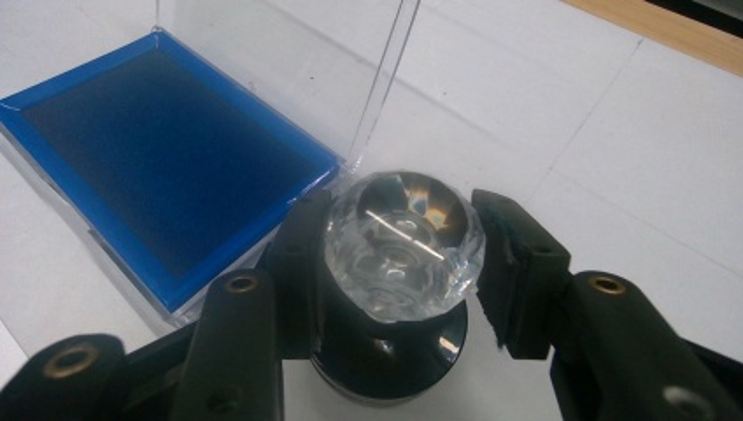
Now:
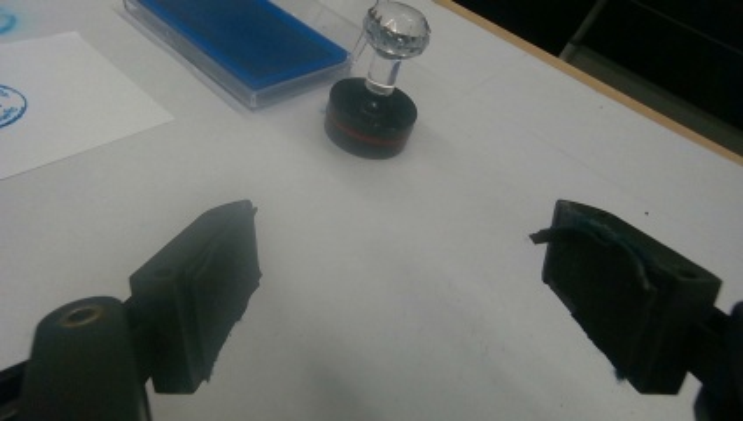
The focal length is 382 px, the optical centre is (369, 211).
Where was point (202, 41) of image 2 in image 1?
[97, 204]
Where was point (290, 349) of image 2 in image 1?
out of view
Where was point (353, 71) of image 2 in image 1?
[360, 169]
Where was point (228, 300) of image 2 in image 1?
on the gripper
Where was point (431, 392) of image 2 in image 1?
out of view
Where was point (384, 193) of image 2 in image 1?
out of view
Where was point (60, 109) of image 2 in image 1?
out of view
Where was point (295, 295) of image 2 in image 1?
out of view
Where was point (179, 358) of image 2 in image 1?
on the gripper
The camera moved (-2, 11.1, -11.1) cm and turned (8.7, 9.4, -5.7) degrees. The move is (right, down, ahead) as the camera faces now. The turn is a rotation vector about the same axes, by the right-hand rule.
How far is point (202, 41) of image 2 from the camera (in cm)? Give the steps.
In image 1: (97, 204)
Lens distortion: small
With the camera's turn undone = (97, 204) rotated by (-8.7, -9.4, 5.7) degrees = (-13, 231)
Parallax in x = -13 − 202 = -215 px
Pixels from centre = -13 − 369 = -382 px
Depth = (focal length × move right − pixels from centre × move ahead) ÷ parallax = (382 × (-2) − (-382) × (-11.1)) ÷ (-215) = (-764 − 4240.2) ÷ (-215) = -5004.2 ÷ (-215) = 23.3 cm
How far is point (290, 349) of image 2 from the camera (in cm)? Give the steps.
In image 1: out of view, so can't triangulate
Depth ≈ 14.0 cm
